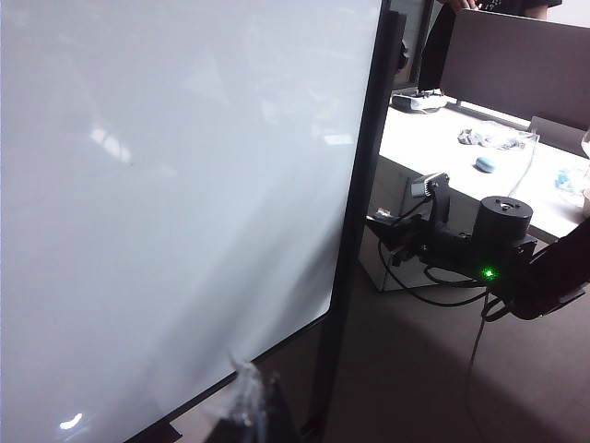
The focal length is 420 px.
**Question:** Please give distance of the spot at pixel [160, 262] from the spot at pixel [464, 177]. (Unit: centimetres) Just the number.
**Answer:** 91.3

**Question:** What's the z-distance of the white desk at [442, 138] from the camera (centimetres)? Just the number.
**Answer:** 138.2

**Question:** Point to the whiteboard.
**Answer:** [166, 185]

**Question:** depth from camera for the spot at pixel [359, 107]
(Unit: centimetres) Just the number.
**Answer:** 55.3

